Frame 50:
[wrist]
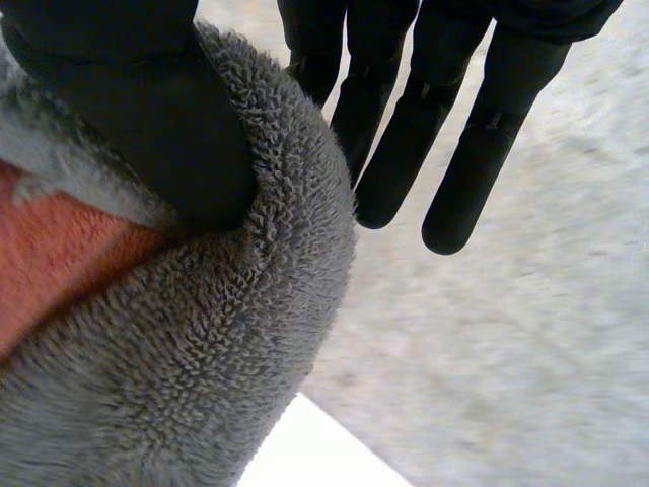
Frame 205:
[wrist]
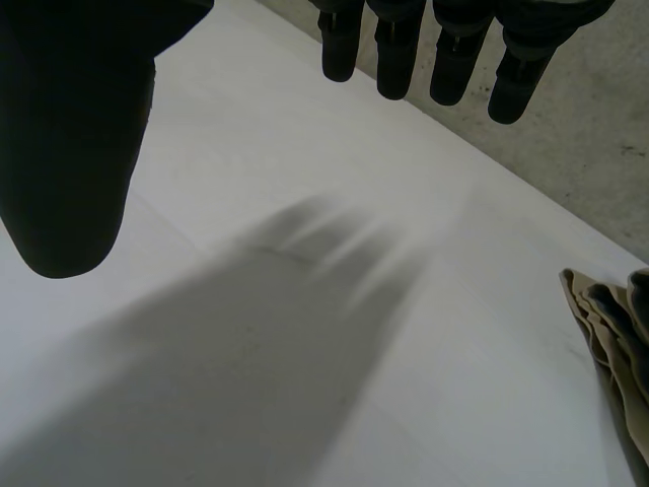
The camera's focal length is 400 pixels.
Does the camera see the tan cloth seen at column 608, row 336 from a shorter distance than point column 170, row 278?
No.
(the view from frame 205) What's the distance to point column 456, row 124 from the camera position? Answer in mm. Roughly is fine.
630mm.
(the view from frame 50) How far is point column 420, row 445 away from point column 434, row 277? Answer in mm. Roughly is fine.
266mm.
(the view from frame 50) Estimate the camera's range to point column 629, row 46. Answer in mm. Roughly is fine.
552mm.
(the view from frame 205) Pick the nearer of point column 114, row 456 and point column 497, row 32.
Point column 114, row 456.
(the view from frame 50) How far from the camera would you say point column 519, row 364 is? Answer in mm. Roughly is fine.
585mm.
